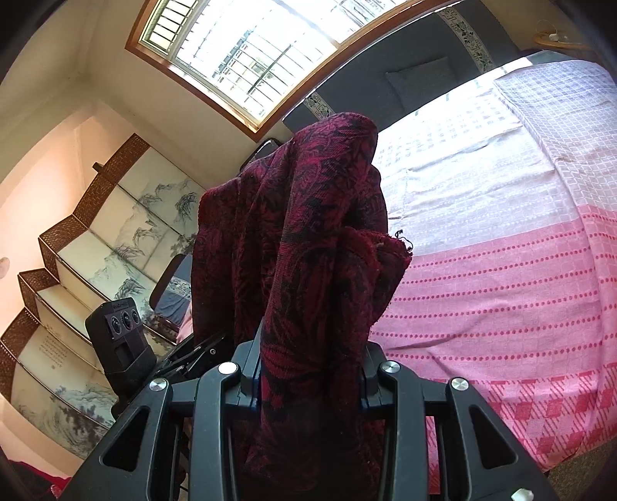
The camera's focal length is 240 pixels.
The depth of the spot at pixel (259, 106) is 164.8 centimetres.
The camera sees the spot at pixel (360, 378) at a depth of 8.0 centimetres.
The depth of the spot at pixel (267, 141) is 157.1 centimetres.
